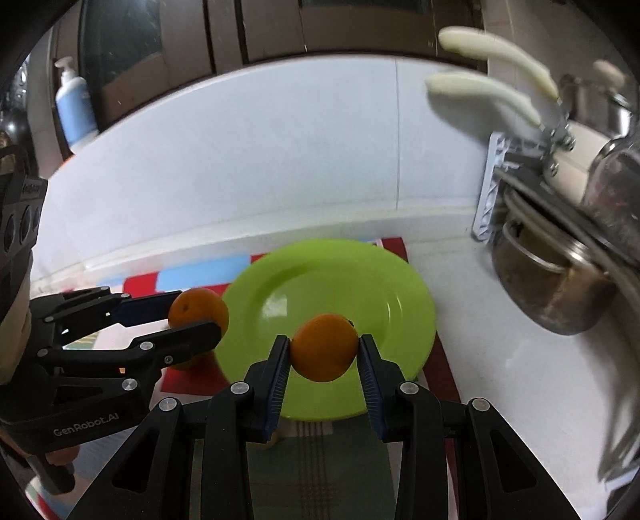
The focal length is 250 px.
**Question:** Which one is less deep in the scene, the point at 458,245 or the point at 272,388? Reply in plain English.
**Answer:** That would be the point at 272,388.

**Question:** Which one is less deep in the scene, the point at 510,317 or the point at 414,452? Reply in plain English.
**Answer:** That would be the point at 414,452.

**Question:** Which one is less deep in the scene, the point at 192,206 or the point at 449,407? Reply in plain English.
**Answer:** That would be the point at 449,407.

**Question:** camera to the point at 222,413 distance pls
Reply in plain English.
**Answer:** I'd estimate 6.3 cm.

